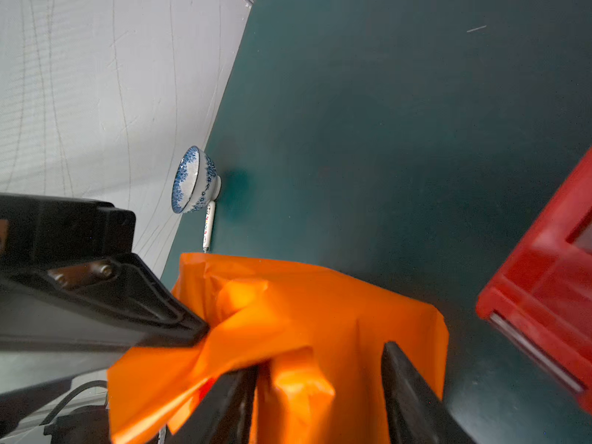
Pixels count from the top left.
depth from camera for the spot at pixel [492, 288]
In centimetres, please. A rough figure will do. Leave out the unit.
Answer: 10
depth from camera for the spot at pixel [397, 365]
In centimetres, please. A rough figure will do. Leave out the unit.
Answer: 8
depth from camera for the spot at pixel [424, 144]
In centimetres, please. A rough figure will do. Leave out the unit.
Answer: 20
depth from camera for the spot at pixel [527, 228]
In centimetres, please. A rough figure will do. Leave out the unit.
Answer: 14
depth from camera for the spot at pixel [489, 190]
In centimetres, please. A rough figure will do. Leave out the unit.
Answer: 16
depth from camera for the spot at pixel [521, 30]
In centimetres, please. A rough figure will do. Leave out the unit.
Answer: 16
